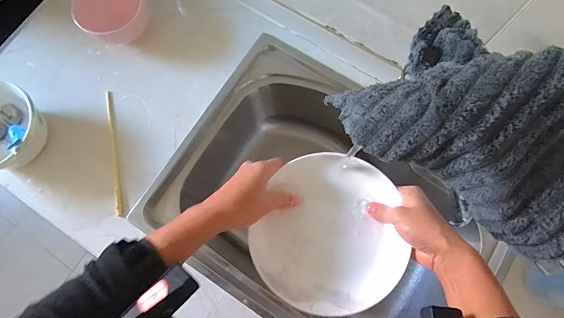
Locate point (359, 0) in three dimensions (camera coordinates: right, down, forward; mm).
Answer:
(116, -236, 501)

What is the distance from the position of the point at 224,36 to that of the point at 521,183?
1.897 ft

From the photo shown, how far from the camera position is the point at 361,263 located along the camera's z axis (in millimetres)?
421

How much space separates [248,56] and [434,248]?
1.499 ft

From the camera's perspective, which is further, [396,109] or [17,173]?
[17,173]

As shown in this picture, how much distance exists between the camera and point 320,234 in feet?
1.485

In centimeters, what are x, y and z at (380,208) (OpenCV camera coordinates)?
(12.6, 6.3, 43.0)

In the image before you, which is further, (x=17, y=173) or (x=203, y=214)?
(x=17, y=173)

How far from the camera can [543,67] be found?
22.0 centimetres

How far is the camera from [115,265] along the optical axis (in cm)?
33.3

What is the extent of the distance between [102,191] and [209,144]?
0.200m

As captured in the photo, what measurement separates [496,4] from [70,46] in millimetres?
711

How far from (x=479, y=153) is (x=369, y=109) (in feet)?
0.285

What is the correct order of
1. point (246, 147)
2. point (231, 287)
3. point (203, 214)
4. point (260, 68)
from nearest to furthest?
point (203, 214) < point (231, 287) < point (260, 68) < point (246, 147)

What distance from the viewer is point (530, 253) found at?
0.275m

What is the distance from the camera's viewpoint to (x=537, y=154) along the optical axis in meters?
0.242

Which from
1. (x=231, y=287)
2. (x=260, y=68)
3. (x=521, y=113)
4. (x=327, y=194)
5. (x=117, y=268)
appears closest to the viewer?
(x=521, y=113)

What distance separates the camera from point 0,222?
1308 millimetres

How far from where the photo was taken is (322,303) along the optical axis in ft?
1.300

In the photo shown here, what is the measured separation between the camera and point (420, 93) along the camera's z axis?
249 mm

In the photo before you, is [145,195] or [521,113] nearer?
[521,113]

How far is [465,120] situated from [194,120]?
0.475 metres

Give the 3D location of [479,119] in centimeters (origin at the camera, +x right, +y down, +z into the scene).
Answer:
(13.6, -2.7, 23.1)
